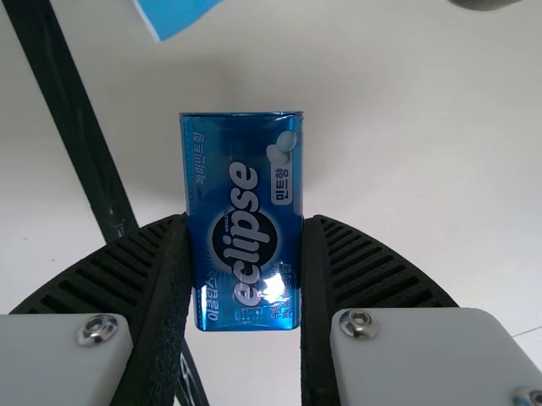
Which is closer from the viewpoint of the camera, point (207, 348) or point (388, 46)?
point (388, 46)

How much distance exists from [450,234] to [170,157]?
6.01 inches

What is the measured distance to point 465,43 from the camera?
0.525 feet

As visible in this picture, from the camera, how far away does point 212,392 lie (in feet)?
0.62

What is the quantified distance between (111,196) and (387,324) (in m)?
0.14

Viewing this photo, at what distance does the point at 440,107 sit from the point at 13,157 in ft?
0.68

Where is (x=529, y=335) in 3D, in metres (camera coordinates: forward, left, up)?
(0.200, -0.156, -0.081)

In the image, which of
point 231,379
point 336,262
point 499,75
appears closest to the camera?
point 336,262

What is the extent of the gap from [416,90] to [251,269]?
0.12m

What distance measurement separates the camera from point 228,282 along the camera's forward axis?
0.11m

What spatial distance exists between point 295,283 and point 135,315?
5.4cm

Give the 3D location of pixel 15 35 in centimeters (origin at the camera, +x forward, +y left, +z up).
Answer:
(14.1, 11.0, 7.2)

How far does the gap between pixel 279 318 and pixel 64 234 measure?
0.380 feet

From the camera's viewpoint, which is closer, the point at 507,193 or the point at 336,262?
the point at 336,262

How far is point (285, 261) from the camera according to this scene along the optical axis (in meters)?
0.11

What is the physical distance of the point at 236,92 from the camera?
0.15 m

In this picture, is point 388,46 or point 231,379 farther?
point 231,379

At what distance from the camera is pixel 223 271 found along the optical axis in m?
0.11

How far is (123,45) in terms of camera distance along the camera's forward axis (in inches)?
5.75

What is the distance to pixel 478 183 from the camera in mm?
176

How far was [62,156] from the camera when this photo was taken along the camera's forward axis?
153mm

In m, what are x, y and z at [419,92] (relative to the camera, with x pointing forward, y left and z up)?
(0.163, -0.073, 0.054)

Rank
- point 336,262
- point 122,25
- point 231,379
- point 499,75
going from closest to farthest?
point 336,262 → point 122,25 → point 499,75 → point 231,379
